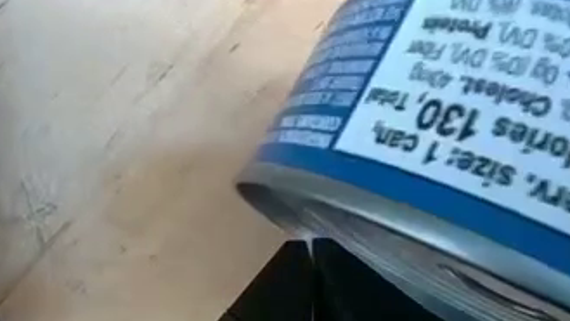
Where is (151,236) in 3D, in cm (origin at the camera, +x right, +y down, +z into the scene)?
(-2.9, 1.6, 12.1)

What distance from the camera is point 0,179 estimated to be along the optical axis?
0.378 ft

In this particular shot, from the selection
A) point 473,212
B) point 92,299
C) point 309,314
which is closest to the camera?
point 473,212

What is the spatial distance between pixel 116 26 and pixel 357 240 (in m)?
0.074

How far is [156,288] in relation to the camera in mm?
120

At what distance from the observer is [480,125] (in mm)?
55

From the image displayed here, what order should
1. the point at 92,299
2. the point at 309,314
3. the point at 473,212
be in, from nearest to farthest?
1. the point at 473,212
2. the point at 309,314
3. the point at 92,299

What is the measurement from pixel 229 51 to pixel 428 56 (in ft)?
0.237

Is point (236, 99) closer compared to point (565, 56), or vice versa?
point (565, 56)

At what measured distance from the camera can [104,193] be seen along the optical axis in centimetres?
11.9

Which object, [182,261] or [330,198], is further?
[182,261]

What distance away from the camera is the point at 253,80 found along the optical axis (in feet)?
0.418

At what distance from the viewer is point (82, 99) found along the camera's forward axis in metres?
0.120

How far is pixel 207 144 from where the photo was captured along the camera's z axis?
0.124 m

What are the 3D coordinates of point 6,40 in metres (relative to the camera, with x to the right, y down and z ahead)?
(-0.059, -0.025, 0.117)

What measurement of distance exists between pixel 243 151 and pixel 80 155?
35 mm

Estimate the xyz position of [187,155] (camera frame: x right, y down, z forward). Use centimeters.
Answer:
(-2.1, -0.1, 12.3)

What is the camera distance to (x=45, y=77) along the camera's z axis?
0.119m

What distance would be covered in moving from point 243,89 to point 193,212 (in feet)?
0.097

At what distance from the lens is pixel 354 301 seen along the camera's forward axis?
0.078 meters

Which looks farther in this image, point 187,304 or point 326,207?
point 187,304

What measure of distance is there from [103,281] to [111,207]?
16 mm
